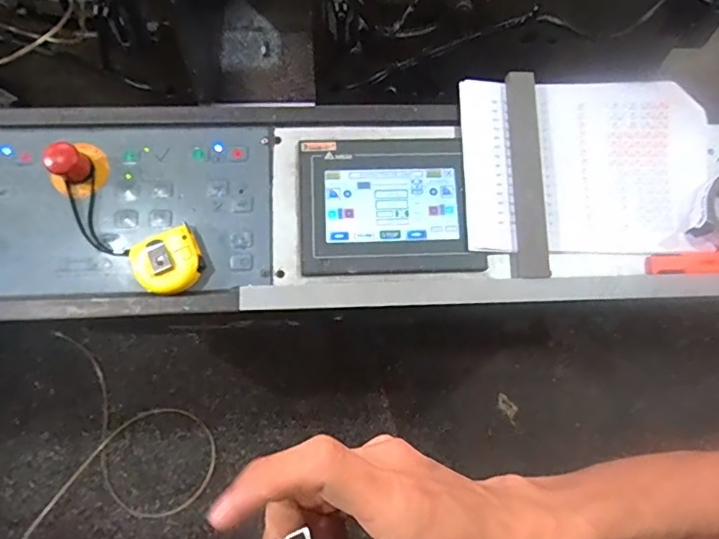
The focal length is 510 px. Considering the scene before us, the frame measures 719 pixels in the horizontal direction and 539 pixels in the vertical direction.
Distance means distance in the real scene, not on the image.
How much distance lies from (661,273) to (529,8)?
1.579 feet

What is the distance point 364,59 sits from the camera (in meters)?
0.898

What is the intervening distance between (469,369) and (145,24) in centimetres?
118.3

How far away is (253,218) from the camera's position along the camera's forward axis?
58.8 cm

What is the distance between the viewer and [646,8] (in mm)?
770

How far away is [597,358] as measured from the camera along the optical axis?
151.4 centimetres

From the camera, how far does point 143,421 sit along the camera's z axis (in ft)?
4.620

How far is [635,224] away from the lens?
59.7 centimetres

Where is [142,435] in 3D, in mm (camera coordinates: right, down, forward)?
(-579, 441, 1394)

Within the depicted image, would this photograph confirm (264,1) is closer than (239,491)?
No

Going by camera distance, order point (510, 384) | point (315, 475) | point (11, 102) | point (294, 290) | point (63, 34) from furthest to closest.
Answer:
point (510, 384)
point (11, 102)
point (63, 34)
point (294, 290)
point (315, 475)

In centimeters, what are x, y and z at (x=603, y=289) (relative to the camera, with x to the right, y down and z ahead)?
(28.5, 2.3, 59.7)

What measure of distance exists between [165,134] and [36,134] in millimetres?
144

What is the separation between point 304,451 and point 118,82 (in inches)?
35.80

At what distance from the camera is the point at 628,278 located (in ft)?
1.923

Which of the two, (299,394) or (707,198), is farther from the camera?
(299,394)

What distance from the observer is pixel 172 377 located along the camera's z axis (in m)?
1.466

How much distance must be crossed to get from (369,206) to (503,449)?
1.082 meters

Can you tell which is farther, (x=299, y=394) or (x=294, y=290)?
(x=299, y=394)

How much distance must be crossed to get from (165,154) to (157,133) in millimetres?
27

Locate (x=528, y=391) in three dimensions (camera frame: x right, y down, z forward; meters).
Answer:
(0.488, 0.351, 1.495)

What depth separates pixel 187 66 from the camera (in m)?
0.928

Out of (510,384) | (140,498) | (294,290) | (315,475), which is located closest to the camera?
(315,475)
